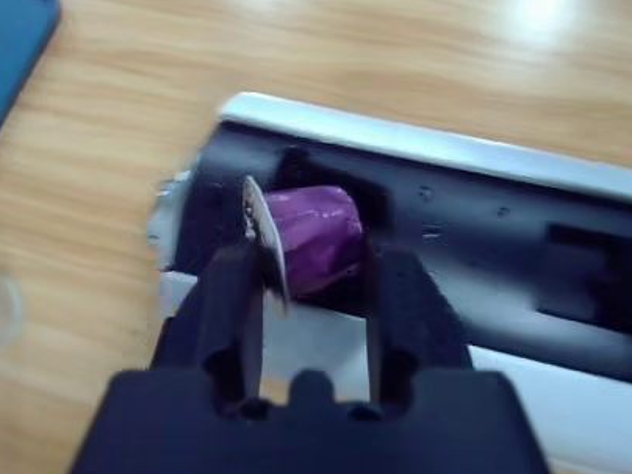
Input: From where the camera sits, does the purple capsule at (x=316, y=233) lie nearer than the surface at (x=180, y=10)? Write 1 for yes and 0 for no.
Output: 1
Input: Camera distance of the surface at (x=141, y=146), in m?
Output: 0.378
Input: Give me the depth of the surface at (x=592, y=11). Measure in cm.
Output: 40.0
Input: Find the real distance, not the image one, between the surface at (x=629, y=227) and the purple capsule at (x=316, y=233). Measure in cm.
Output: 9.1
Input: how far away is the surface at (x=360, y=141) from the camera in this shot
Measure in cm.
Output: 14.6
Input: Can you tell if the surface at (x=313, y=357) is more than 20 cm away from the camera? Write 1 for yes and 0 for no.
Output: 0
